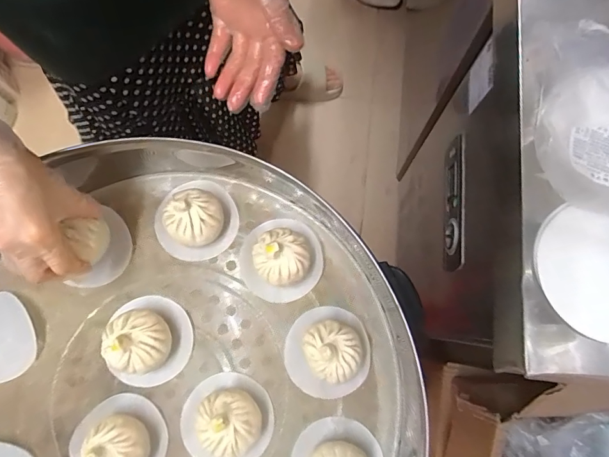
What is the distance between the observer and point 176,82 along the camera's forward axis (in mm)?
669

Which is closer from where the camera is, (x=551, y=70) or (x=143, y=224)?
(x=551, y=70)

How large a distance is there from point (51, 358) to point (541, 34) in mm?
562

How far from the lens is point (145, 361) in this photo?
407 millimetres

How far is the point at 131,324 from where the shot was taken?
40.8 centimetres

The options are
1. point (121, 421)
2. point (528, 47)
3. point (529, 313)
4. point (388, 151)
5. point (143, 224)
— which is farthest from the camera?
point (388, 151)

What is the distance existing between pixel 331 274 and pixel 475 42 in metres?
0.327

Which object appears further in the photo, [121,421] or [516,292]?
[121,421]

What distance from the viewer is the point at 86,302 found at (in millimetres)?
469

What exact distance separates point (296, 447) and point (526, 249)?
31.0 cm

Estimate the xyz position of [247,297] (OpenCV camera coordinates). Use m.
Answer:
(-0.065, 0.079, 0.461)

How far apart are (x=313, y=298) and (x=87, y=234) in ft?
0.801

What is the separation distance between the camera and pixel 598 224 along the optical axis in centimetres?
26.9

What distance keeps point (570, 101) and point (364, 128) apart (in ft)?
2.980

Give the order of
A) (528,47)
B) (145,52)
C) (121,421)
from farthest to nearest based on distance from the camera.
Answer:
1. (145,52)
2. (121,421)
3. (528,47)

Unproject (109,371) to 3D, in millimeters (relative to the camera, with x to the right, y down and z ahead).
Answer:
(-215, 157, 446)

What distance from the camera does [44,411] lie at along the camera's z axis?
1.427 ft

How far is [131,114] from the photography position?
634 mm

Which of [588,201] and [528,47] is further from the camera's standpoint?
[528,47]

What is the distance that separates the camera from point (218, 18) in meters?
0.369

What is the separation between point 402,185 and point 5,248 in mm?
734

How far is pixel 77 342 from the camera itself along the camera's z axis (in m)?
0.451

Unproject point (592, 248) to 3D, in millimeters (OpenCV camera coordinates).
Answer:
(203, 14, 276)
